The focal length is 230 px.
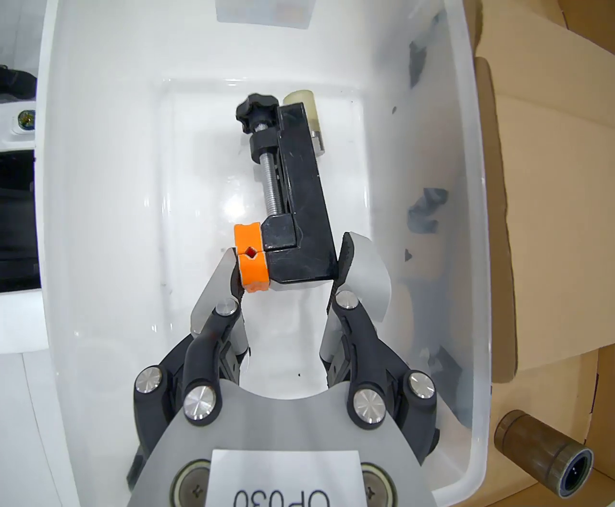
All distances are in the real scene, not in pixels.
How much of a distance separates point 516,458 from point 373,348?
294mm

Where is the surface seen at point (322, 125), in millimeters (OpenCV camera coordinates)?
(27, -112, 199)

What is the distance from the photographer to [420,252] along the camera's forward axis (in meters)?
0.155

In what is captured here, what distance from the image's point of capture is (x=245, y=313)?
19.0 centimetres

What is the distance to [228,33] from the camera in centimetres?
17.1

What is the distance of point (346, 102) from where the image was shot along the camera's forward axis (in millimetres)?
201

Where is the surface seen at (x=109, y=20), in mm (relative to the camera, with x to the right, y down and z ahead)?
(-109, -143, 128)

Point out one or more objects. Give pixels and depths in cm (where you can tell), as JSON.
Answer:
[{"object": "white plastic bin", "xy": [46, 191]}, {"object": "black screw clamp", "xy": [297, 207], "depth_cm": 11.4}, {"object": "small cream cylinder", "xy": [309, 99]}]

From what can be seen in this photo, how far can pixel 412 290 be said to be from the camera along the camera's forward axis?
0.548 feet

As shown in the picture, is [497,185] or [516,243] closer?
[497,185]

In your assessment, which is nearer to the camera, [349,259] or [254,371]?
[349,259]

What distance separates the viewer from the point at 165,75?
18.4 centimetres

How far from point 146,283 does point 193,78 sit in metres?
0.170

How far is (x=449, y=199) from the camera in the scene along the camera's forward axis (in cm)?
12.7

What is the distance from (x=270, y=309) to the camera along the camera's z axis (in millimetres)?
192

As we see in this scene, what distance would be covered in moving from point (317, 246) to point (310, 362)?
0.128 m

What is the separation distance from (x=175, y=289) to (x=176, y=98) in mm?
155
